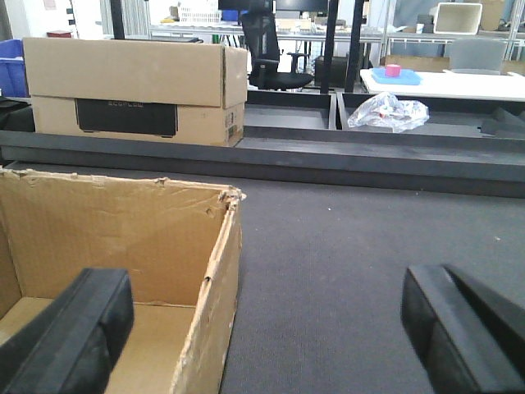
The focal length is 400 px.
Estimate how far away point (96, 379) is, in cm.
8.0
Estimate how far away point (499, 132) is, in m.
1.436
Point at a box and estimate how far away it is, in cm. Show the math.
Position in the image: (144, 90)
Edge pixels: (28, 83), (246, 97)
Size in the image = sqrt((246 - 28)^2 + (97 - 83)^2) = 218 px
Physical size: about 51.3 cm
Depth = focal length * physical size / size in the image = 400 * 51.3 / 218 = 94.1 cm
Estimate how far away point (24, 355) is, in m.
0.073
